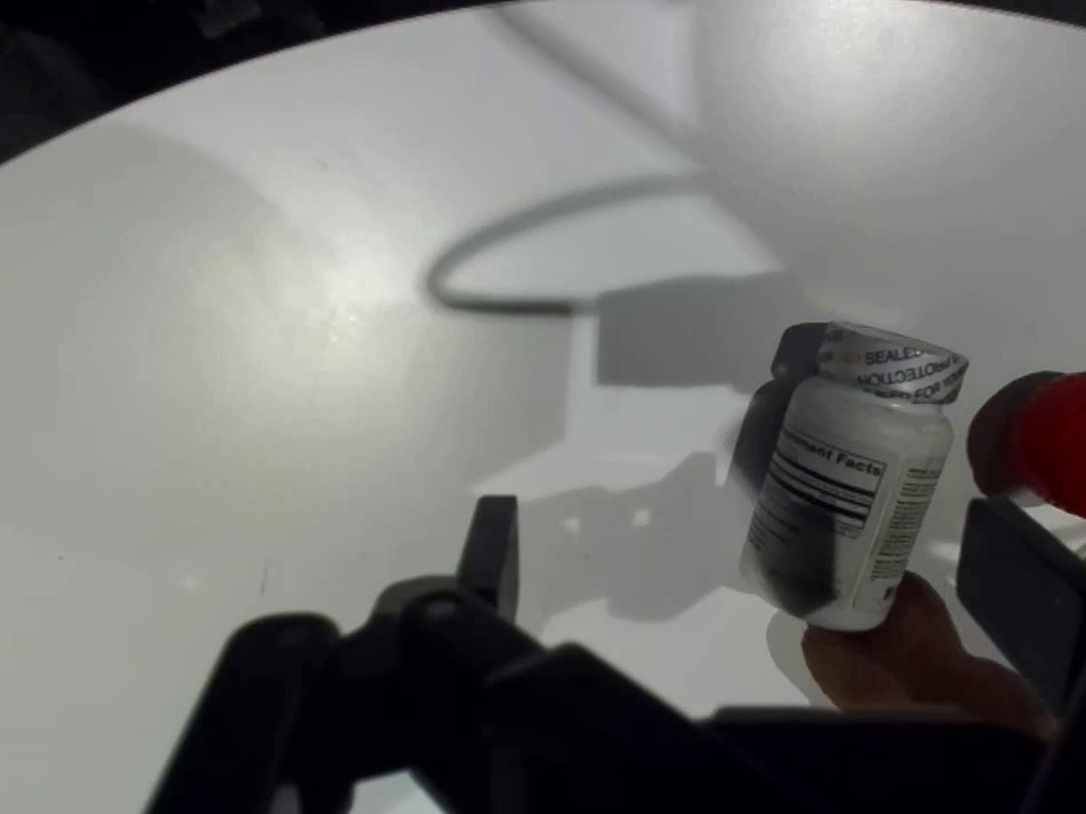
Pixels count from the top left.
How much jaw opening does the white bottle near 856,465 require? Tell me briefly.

The white bottle near 856,465 has a width of 1.7 in.

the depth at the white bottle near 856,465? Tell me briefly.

From the lens, the white bottle near 856,465 is about 8.8 in away.

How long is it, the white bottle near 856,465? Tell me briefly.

Along its longest axis, the white bottle near 856,465 measures 3.3 in.

